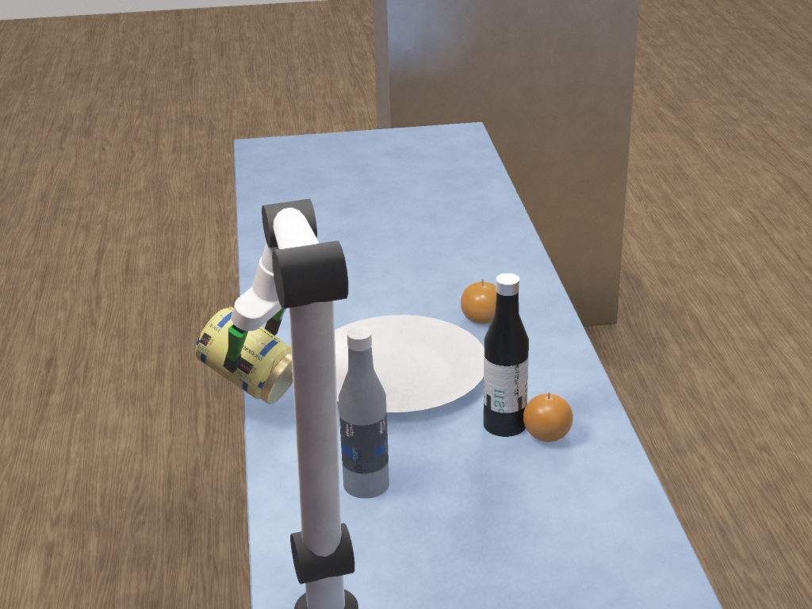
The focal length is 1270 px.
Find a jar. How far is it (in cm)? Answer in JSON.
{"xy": [255, 361], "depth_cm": 172.1}
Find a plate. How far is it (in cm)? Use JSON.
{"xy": [416, 360], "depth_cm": 191.5}
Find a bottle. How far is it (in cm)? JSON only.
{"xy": [363, 421], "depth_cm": 157.9}
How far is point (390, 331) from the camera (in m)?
1.975
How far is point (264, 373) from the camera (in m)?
1.717
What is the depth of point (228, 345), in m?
1.687
